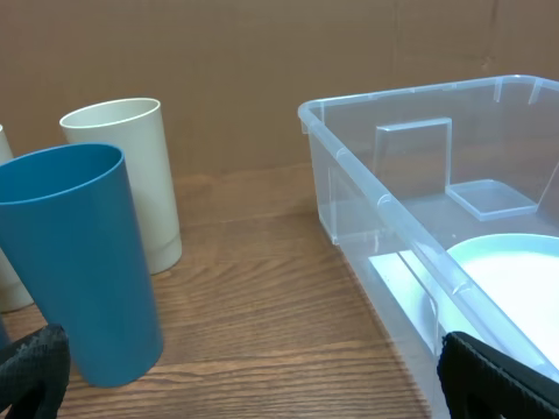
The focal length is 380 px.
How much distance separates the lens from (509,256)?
0.338m

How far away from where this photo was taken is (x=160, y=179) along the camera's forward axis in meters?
0.356

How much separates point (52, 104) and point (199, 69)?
0.729 feet

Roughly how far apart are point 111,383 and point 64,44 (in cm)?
45.0

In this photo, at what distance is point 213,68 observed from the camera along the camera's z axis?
53.7cm

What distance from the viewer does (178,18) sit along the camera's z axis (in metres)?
0.499

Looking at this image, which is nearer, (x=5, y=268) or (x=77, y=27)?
(x=5, y=268)

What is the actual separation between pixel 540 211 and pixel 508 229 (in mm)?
62

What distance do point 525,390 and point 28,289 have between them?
0.260 meters

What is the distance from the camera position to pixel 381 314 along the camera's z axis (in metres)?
0.309

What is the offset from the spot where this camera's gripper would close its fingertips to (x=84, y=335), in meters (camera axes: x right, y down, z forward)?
(-0.125, 0.051, 0.151)

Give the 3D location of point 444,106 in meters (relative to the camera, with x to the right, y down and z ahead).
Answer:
(0.187, -0.118, 0.441)

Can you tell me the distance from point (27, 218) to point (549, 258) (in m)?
0.393

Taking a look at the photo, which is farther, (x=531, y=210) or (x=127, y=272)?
(x=531, y=210)

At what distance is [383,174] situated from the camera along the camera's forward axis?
18.41 inches

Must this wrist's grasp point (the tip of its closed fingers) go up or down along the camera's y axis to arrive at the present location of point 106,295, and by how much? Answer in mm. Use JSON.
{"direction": "down", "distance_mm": 21}

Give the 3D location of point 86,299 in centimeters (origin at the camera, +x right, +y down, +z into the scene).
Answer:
(-12.2, 5.7, 23.1)

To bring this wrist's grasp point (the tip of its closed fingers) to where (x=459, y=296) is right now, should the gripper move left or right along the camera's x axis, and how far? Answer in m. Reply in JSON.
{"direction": "right", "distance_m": 0.077}

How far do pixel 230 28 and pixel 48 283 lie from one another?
421 millimetres

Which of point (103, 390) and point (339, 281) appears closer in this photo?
point (103, 390)

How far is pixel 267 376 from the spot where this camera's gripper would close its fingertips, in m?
0.203

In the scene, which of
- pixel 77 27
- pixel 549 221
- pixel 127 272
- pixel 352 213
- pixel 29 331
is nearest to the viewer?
pixel 127 272

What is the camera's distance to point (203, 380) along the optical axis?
10.96 inches

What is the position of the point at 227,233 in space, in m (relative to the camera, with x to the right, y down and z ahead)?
(-0.063, 0.029, 0.453)

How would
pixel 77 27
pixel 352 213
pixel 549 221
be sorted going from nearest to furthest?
pixel 352 213, pixel 549 221, pixel 77 27

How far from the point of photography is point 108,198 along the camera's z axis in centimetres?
21.8

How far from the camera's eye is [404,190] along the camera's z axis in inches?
18.95
